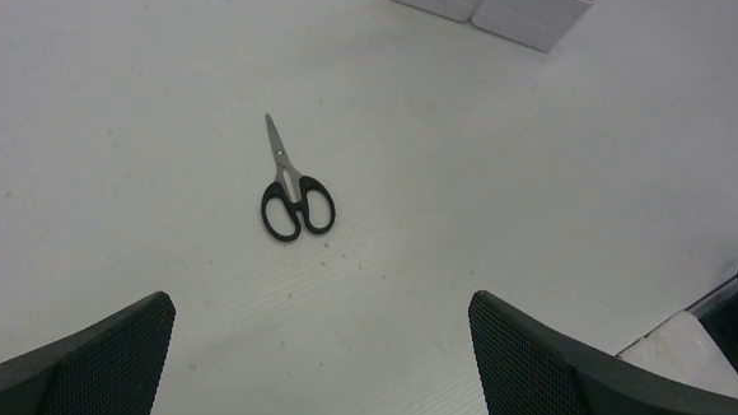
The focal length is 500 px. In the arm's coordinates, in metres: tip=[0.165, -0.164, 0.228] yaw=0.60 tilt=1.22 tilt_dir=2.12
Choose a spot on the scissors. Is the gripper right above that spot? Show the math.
Scissors: at (295, 206)
Spot straight below the gripper: (281, 391)
Gap right in the image ≈ 0.004 m
Gap up in the image ≈ 0.143 m
Image right, in the arm's axes = (cos(yaw), sin(yaw)) = (cos(0.60), sin(0.60)) = (0.825, 0.565)
Image up, in the arm's axes = (-sin(yaw), cos(yaw)) = (-0.565, 0.825)
Move = gap right × image right + gap up × image up = 0.004 × (0.825, 0.565) + 0.143 × (-0.565, 0.825) = (-0.077, 0.120) m
New position = tip + move = (0.165, -0.164) + (-0.077, 0.120) = (0.088, -0.044) m
Distance to move = √((-0.077)² + 0.120²) = 0.143 m
Lined up (within 0.02 m)? 0.143 ≥ 0.02, so no
